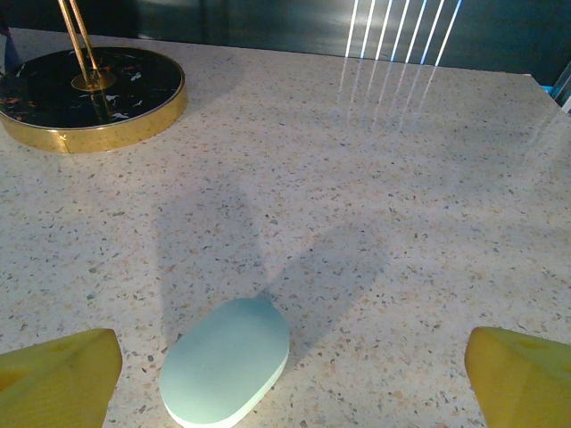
With respect to the fingers, the pale greenish case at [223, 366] is located on the left.
In the wrist camera frame, the gripper points at the pale greenish case by going down.
The approach depth from the fingertips to the pale greenish case is about 3 cm.
